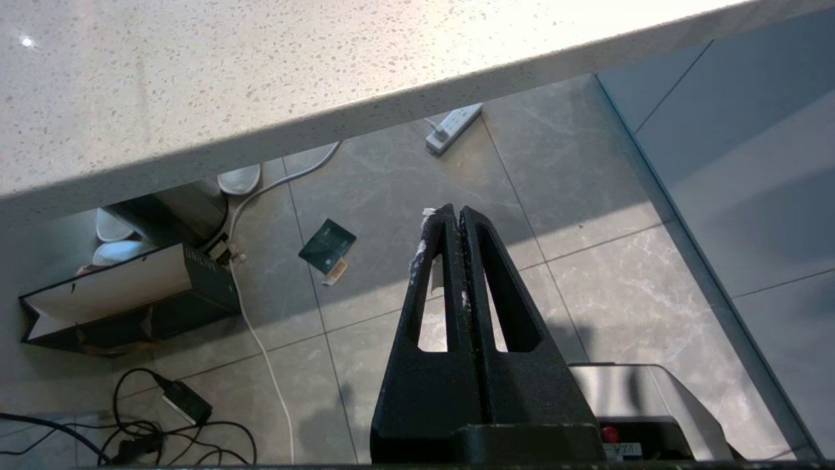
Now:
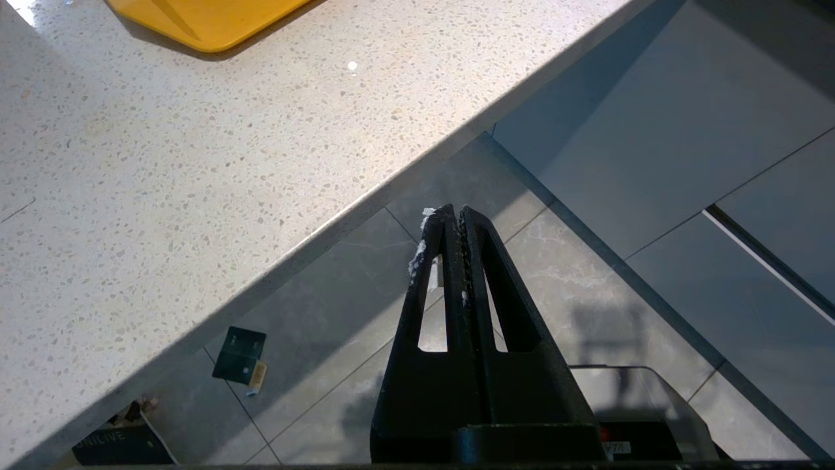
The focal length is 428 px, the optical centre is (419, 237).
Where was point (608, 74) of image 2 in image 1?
[817, 83]
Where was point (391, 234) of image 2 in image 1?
[501, 193]
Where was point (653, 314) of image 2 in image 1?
[739, 367]
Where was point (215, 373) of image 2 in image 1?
[301, 253]
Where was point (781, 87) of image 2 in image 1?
out of view
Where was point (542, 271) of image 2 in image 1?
[636, 282]
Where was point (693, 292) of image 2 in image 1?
[805, 352]
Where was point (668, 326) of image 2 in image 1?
[752, 385]
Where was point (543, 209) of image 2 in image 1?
[657, 224]
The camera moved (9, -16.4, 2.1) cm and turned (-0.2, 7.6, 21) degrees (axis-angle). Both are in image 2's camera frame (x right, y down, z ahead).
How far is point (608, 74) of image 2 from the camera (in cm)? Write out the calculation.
Match in image 1: (817, 83)
Lens distortion: small
Corrected for the turn = (817, 83) rotated by (0.2, -7.6, -21) degrees = (653, -15)
Shift in y = -15 - 74 = -89 px
Pixels from centre = -15 - 237 = -252 px
Depth = (focal length × move down - pixels from centre × move ahead) / shift = (428 × (-16.4) - (-252) × 2.1) / (-89) = (-7019.2 - (-529.2)) / (-89) = -6490 / (-89) = 72.9 cm
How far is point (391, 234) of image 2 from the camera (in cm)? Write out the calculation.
Match in image 1: (501, 193)
Lens distortion: small
Corrected for the turn = (501, 193) rotated by (0.2, -7.6, -21) degrees = (423, 176)
Shift in y = 176 - 234 = -58 px
Pixels from centre = 176 - 237 = -61 px
Depth = (focal length × move down - pixels from centre × move ahead) / shift = (428 × (-16.4) - (-61) × 2.1) / (-58) = (-7019.2 - (-128.1)) / (-58) = -6891.1 / (-58) = 118.8 cm
